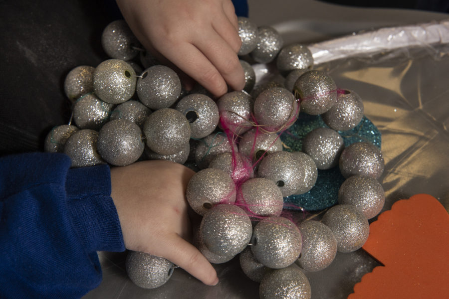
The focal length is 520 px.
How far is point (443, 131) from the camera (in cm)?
48.3
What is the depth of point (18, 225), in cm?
36.0
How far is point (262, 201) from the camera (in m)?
0.383
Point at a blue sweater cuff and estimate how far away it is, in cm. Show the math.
Pixel: (93, 209)
Edge pixels: (82, 168), (106, 250)
Size in pixels = √((106 − 82)² + (250 − 168)²) = 85 px
True size ≈ 6.4 cm
Distance = focal length × true size ÷ size in pixels = 520 × 6.4 ÷ 85 = 39.2 cm
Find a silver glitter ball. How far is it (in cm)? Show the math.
Pixel: (316, 246)
Edge pixels: (316, 270), (317, 221)
Size in pixels = √((317 − 316)² + (270 − 221)²) = 49 px
True size ≈ 3.6 cm
Distance = focal length × true size ÷ size in pixels = 520 × 3.6 ÷ 49 = 38.2 cm
